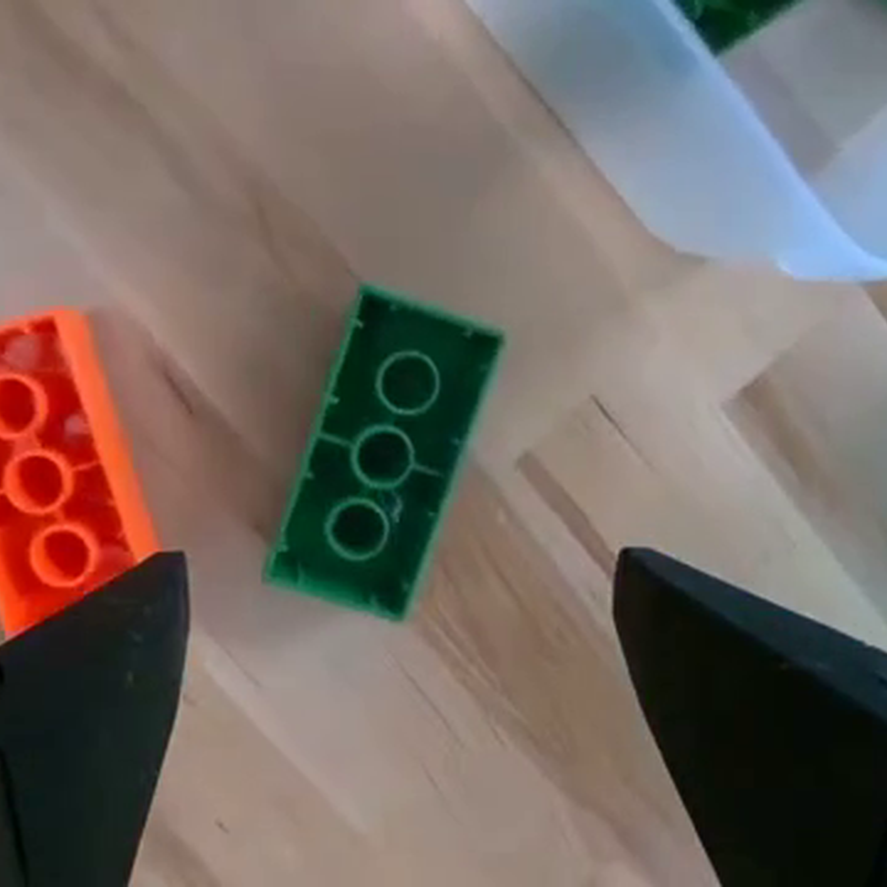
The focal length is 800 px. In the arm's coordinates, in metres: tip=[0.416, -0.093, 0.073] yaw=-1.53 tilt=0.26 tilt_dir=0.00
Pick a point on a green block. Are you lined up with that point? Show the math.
Green block: pixel (385, 454)
Where the gripper would land: (381, 508)
Offset right in the image ~ 0.001 m
Offset up in the image ~ 0.011 m
Image right, in the arm's axes = (cos(yaw), sin(yaw)) = (cos(-1.53), sin(-1.53)) = (0.041, -0.999)
Image up, in the arm's axes = (-sin(yaw), cos(yaw)) = (0.999, 0.041)
Move = offset right * image right + offset up * image up = 0.001 * (0.041, -0.999) + 0.011 * (0.999, 0.041) = (0.011, -0.001) m
Goal = tip + move = (0.416, -0.093) + (0.011, -0.001) = (0.427, -0.094) m
Length of the move = sqrt(0.011**2 + (-0.001)**2) = 0.011 m
Lined up (within 0.02 m)? 0.011 < 0.02, so yes
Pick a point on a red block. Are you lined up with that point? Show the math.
Red block: pixel (33, 481)
Where the gripper would land: (381, 508)
Offset right in the image ~ -0.072 m
Offset up in the image ~ 0.006 m
Image right, in the arm's axes = (cos(yaw), sin(yaw)) = (cos(-1.53), sin(-1.53)) = (0.041, -0.999)
Image up, in the arm's axes = (-sin(yaw), cos(yaw)) = (0.999, 0.041)
Move = offset right * image right + offset up * image up = -0.072 * (0.041, -0.999) + 0.006 * (0.999, 0.041) = (0.003, 0.072) m
Goal = tip + move = (0.416, -0.093) + (0.003, 0.072) = (0.419, -0.021) m
Length of the move = sqrt(0.003**2 + 0.072**2) = 0.072 m
Lined up (within 0.02 m)? 0.072 >= 0.02, so no
